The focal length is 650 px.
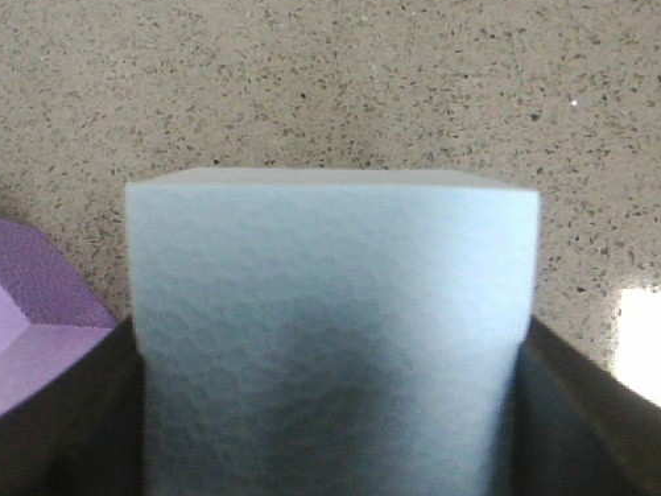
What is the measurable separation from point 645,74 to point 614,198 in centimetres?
5.1

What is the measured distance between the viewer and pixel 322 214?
0.09 metres

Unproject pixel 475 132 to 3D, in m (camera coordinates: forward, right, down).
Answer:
(0.253, 0.057, -0.045)

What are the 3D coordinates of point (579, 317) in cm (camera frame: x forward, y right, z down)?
(23.6, 8.9, 2.4)

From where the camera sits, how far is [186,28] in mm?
283

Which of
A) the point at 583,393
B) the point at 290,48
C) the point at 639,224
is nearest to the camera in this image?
the point at 583,393

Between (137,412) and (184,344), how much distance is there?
0.01m

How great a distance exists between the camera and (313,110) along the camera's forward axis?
0.27m

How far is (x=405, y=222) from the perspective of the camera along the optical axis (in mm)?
92

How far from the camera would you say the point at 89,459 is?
7.8 cm

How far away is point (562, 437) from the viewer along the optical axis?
0.277 feet

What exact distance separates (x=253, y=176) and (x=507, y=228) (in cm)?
4.2

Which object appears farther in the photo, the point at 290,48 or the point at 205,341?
the point at 290,48

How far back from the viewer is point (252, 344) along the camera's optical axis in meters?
0.10

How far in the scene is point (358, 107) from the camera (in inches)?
10.35

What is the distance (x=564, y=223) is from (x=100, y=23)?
220 mm

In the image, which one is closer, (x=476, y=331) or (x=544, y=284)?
(x=476, y=331)

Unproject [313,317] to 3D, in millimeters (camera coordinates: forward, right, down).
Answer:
(95, -2, 10)

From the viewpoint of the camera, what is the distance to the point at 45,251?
0.27m

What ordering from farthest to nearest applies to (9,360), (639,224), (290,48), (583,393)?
(290,48)
(639,224)
(9,360)
(583,393)

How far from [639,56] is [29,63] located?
0.26 meters

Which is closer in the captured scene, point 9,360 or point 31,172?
point 9,360

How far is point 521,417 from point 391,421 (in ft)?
0.06
